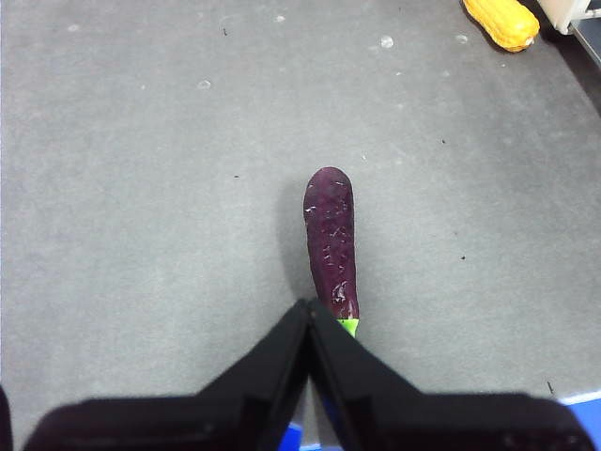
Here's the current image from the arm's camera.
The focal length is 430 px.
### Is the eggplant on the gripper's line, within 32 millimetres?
No.

